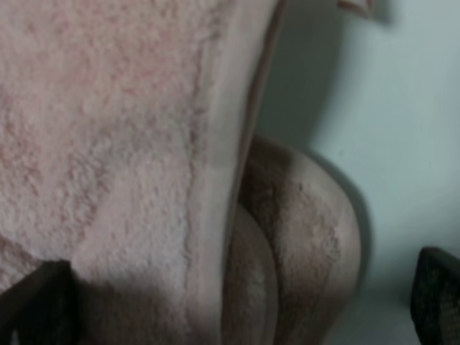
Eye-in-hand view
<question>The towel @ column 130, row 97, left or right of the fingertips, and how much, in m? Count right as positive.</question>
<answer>-0.023</answer>
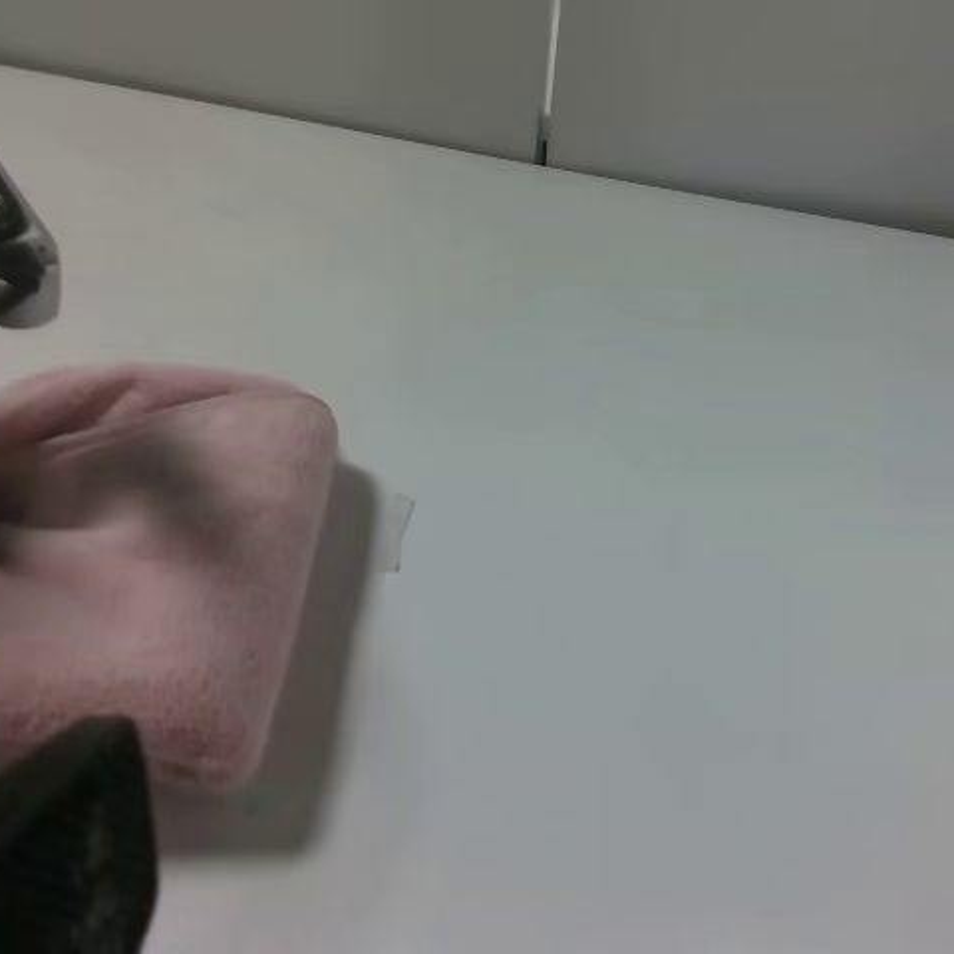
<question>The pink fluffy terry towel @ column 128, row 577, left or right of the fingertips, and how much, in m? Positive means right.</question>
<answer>-0.138</answer>
